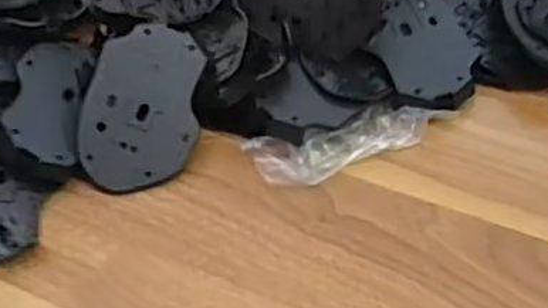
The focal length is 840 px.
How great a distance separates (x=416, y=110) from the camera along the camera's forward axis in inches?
21.37

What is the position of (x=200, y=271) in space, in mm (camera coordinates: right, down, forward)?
(-43, 69, 494)

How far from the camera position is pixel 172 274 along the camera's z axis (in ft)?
1.622

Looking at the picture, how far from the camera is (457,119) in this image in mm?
545

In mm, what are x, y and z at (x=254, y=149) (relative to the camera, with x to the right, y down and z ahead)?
(-12, -3, 542)

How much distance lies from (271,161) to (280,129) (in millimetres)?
21

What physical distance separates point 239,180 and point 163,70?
90 millimetres

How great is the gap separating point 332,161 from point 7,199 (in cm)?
20.7

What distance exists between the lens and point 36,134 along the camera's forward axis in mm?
543

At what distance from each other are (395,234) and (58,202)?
0.701 feet

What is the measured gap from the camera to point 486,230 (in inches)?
19.12

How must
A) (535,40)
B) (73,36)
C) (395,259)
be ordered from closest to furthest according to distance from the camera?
(395,259) < (535,40) < (73,36)

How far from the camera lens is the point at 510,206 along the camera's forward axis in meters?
0.501

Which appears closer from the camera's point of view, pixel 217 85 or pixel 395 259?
pixel 395 259

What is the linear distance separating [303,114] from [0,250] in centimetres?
20.3

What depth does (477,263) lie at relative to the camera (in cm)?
47.3

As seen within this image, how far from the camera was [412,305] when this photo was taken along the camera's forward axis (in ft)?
1.507

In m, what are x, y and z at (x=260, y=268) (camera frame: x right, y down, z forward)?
(-0.008, 0.067, 0.488)

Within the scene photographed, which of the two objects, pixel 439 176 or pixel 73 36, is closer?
pixel 439 176

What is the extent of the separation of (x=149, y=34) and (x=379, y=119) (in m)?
0.161

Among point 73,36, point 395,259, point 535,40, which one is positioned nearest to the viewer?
point 395,259

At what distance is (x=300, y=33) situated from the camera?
1.869ft
